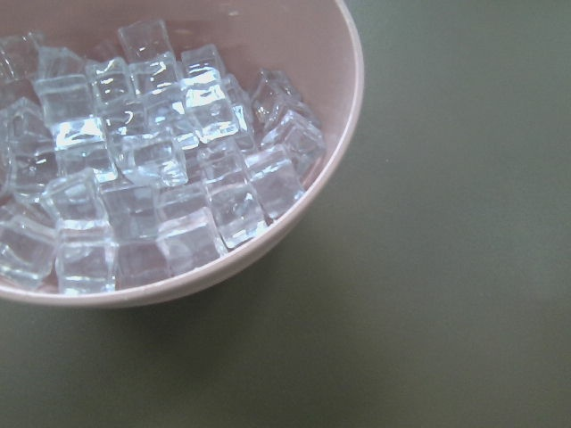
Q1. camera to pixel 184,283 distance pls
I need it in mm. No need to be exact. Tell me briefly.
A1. 134mm, roughly.

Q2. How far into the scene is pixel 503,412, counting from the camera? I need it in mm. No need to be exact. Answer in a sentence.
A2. That's 223mm.

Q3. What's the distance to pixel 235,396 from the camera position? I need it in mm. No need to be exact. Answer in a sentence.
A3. The camera is 218mm from pixel 235,396.

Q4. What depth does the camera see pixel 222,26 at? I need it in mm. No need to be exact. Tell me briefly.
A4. Around 237mm.

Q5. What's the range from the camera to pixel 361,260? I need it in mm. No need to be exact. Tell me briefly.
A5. Looks like 251mm.

